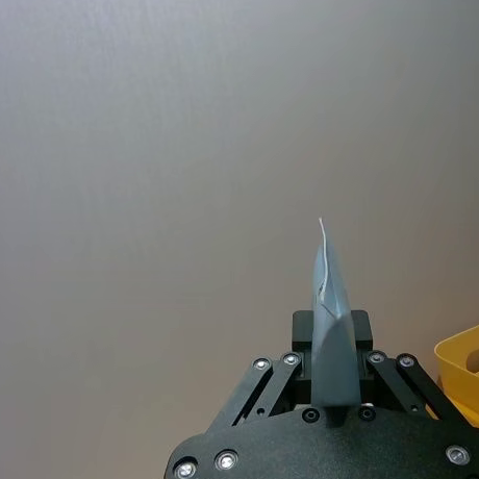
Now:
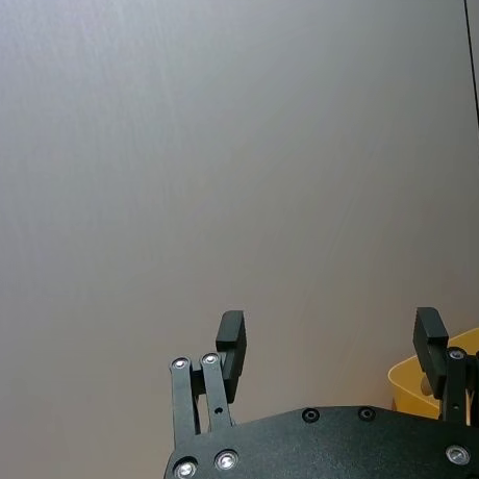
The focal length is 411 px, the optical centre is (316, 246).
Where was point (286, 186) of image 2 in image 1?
[338, 159]
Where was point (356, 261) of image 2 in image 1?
[405, 236]
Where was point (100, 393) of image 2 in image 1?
[160, 354]
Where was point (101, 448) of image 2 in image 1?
[161, 407]
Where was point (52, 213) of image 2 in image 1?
[118, 181]
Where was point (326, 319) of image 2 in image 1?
[374, 293]
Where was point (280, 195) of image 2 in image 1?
[332, 167]
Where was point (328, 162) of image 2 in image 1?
[379, 136]
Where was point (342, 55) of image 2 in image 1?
[394, 27]
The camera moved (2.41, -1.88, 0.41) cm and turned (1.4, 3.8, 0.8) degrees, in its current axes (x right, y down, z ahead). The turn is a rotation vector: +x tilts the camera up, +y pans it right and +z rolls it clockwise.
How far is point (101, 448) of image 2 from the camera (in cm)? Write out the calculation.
Match in image 1: (161, 407)
Lens distortion: small
Corrected for the turn = (161, 407) rotated by (-1.4, -3.8, -0.8) degrees = (130, 426)
Shift in x = 130 - 101 = 29 px
Pixels from centre = 130 - 316 = -186 px
Depth = (focal length × move right - pixels from centre × move ahead) / shift = (411 × 2.41 - (-186) × 0.41) / 29 = (990.51 - (-76.26)) / 29 = 1066.77 / 29 = 36.8 cm
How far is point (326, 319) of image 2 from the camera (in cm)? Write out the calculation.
Match in image 1: (374, 293)
Lens distortion: small
Corrected for the turn = (374, 293) rotated by (-1.4, -3.8, -0.8) degrees = (347, 302)
Shift in x = 347 - 326 = 21 px
Pixels from centre = 347 - 316 = 31 px
Depth = (focal length × move right - pixels from centre × move ahead) / shift = (411 × 2.41 - 31 × 0.41) / 21 = (990.51 - 12.71) / 21 = 977.8 / 21 = 46.6 cm
